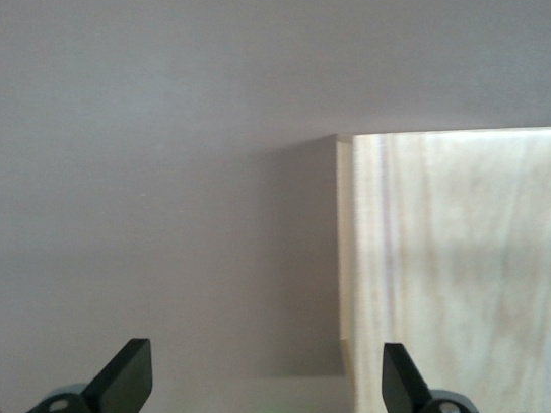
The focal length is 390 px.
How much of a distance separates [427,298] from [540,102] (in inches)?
14.78

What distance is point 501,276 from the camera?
0.401m

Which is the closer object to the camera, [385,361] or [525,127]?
[385,361]

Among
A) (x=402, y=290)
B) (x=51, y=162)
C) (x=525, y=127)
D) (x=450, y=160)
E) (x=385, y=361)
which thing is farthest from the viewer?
(x=51, y=162)

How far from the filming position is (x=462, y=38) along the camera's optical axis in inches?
21.98

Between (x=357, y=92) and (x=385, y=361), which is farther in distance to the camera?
(x=357, y=92)

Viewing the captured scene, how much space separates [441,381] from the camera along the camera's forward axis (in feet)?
1.403

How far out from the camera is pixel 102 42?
0.595 m

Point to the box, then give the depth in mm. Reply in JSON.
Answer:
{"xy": [472, 273], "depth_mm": 403}

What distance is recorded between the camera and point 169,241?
644 millimetres

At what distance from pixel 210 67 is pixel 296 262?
0.327 m

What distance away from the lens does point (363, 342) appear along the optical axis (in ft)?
1.394

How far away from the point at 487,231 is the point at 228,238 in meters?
0.382

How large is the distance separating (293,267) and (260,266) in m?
0.055

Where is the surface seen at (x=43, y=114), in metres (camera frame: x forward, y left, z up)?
(0.622, 0.358, 0.142)

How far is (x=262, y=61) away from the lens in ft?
1.915

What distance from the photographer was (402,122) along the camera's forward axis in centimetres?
58.5

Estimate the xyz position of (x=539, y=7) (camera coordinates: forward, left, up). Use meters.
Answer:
(0.544, -0.374, 0.282)
